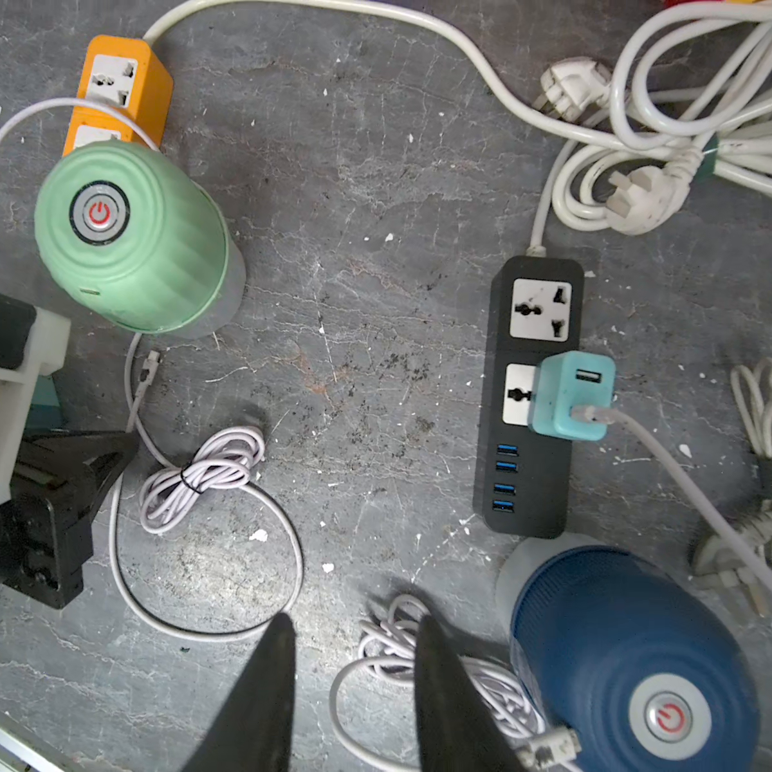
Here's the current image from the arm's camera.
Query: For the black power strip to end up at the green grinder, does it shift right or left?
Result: left
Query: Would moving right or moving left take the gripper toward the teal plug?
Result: right
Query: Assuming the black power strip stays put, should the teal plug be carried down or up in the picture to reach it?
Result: down
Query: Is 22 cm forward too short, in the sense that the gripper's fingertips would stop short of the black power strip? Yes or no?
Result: no
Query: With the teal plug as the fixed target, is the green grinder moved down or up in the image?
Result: down
